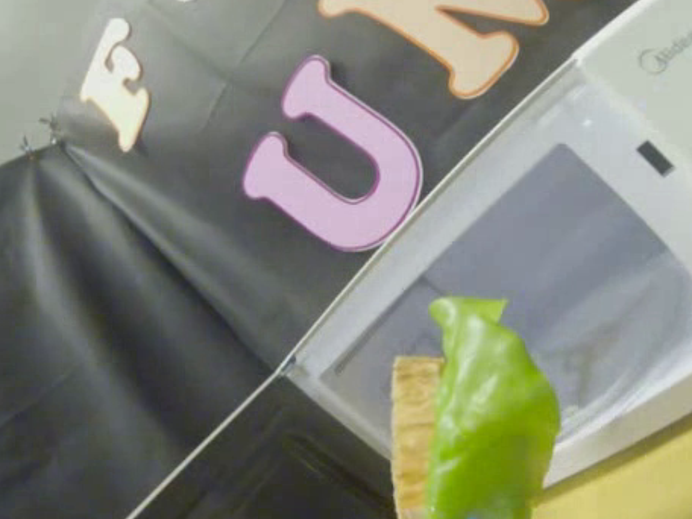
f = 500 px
### What's the camera's distance to the point at (84,474) in centimeters? Round it. Digits only.
69

### For this image, determine the depth of the point at (653,352). (Unit: centimeters) Round it. Digits only.
30

### Which one is more in the foreground, the point at (512,478) or the point at (496,87)?
point at (512,478)

### I'd like to know the distance between the point at (512,478) and the point at (496,87). (Unit: centimeters) Round it. Digits only.
58

